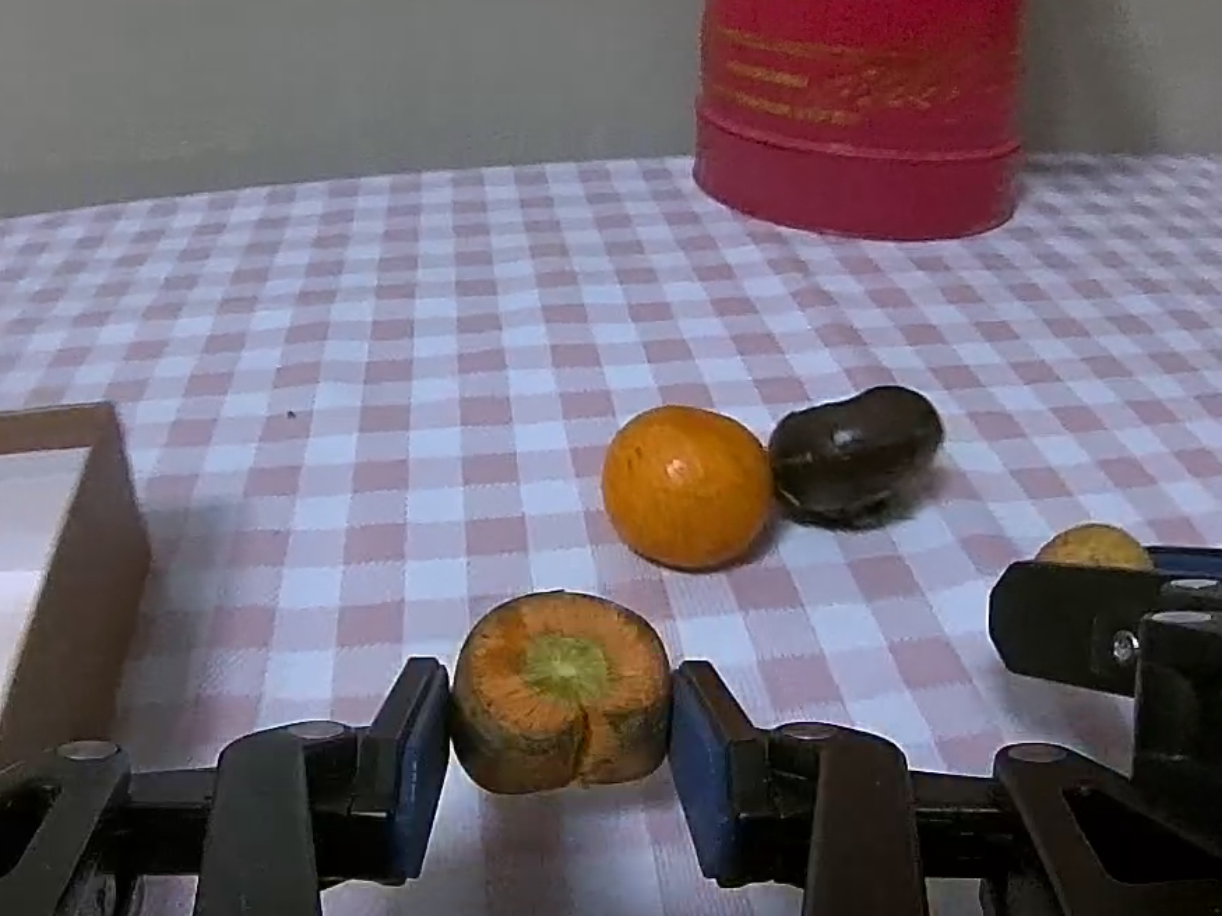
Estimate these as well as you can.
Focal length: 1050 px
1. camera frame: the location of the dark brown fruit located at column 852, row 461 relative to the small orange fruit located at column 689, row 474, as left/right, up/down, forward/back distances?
4 centimeters right / 0 centimeters up / 1 centimeter forward
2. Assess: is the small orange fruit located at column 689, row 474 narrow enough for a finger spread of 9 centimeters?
yes
